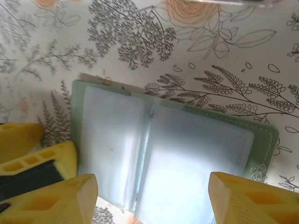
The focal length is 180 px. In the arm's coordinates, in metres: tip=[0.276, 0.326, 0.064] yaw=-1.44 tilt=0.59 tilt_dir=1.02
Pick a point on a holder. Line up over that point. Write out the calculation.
Holder: pixel (186, 154)
Spot straight below the gripper: (180, 155)
Offset right in the image ≈ 0.005 m
Offset up in the image ≈ 0.002 m
Image right, in the arm's axes = (cos(yaw), sin(yaw)) = (cos(-1.44), sin(-1.44)) = (0.130, -0.991)
Image up, in the arm's axes = (-sin(yaw), cos(yaw)) = (0.991, 0.130)
Move = offset right × image right + offset up × image up = 0.005 × (0.130, -0.991) + 0.002 × (0.991, 0.130) = (0.003, -0.005) m
Goal = tip + move = (0.276, 0.326) + (0.003, -0.005) = (0.279, 0.321) m
Length of the move = √(0.003² + (-0.005)²) = 0.006 m
Lined up to begin with (within 0.02 m)? 0.006 < 0.02, so yes
